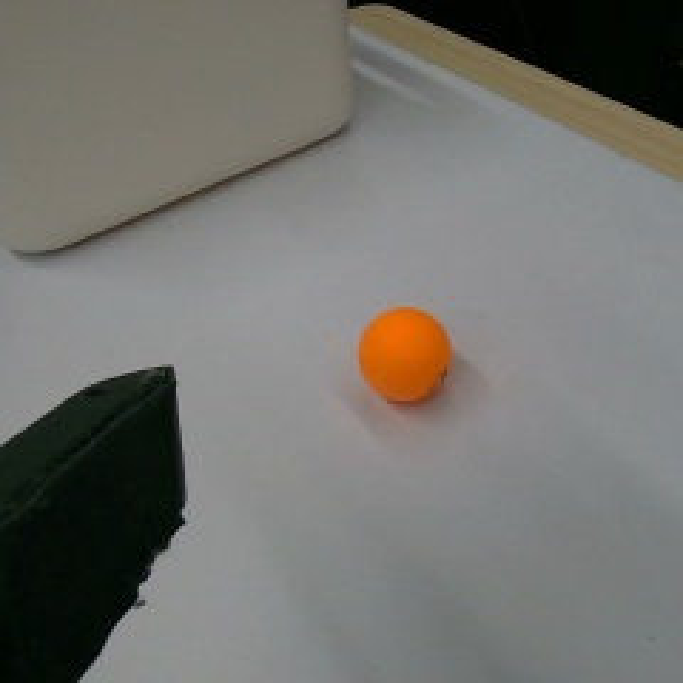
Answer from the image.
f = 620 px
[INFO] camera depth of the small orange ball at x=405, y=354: 24.7cm.
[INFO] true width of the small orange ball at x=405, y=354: 3.7cm.
